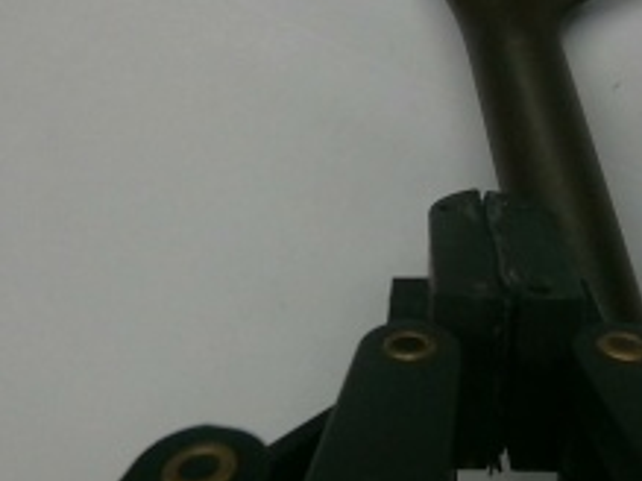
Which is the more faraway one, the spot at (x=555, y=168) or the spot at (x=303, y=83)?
The spot at (x=303, y=83).
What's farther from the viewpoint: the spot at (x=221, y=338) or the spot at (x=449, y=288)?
The spot at (x=221, y=338).
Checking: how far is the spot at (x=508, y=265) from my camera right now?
3.0 inches.
